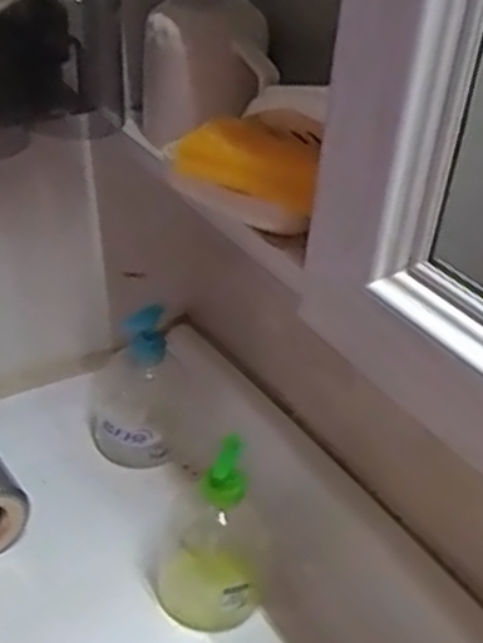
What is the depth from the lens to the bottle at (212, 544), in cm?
64.5
